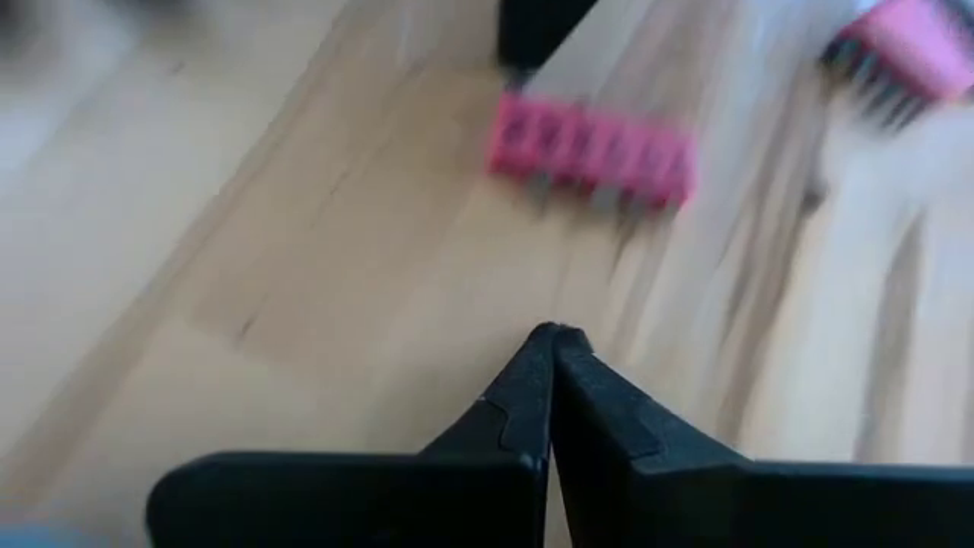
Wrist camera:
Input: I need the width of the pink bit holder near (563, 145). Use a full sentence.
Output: Side to side, the width of the pink bit holder near (563, 145) is about 1.9 centimeters.
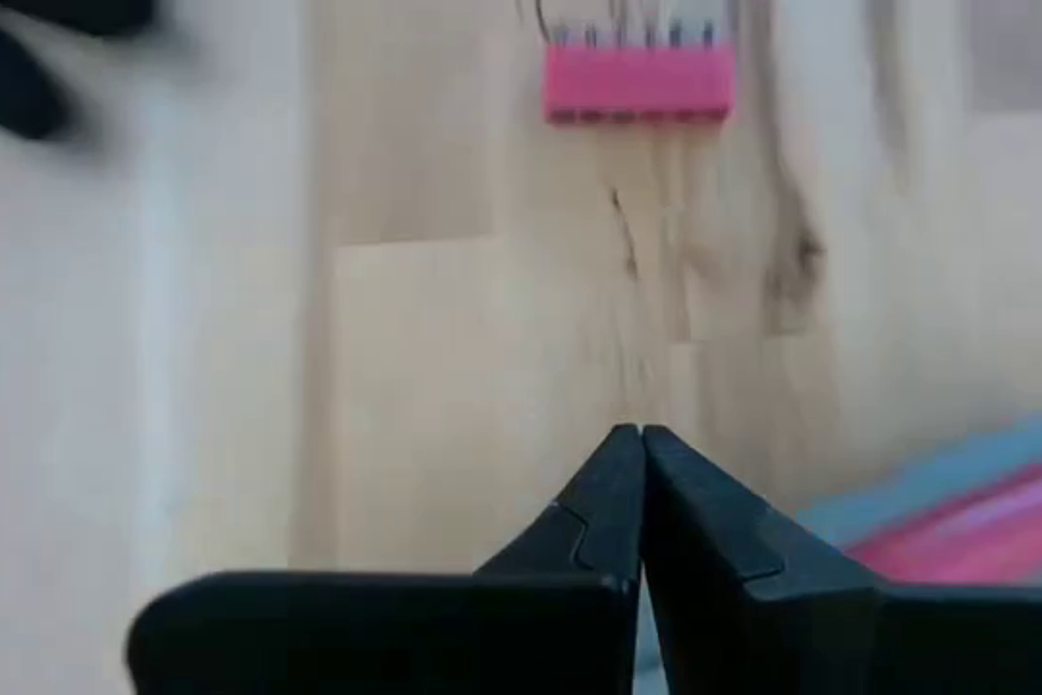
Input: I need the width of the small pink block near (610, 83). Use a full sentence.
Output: Side to side, the width of the small pink block near (610, 83) is about 1.9 centimeters.
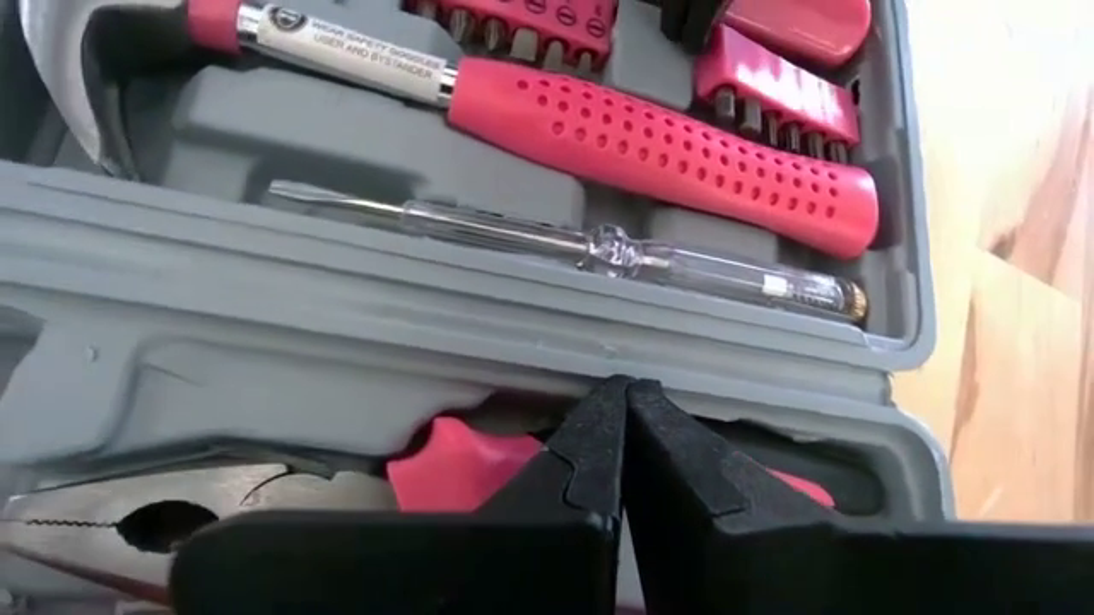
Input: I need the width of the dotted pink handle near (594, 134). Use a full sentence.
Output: Side to side, the width of the dotted pink handle near (594, 134) is about 1.9 centimeters.
